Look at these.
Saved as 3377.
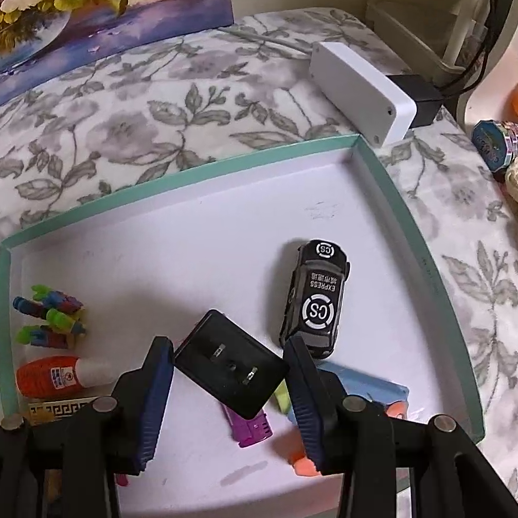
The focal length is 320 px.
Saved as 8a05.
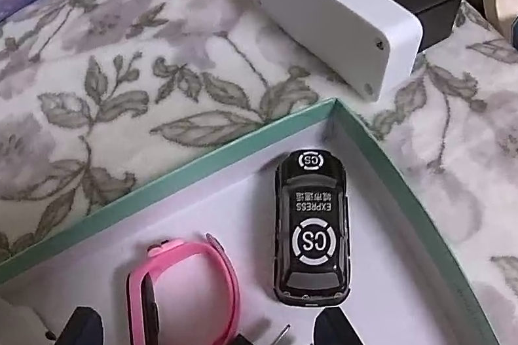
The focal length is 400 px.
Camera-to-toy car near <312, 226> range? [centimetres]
15.6
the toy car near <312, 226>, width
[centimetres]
3.1
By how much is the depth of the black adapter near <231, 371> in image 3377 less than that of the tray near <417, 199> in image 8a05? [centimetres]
3.7
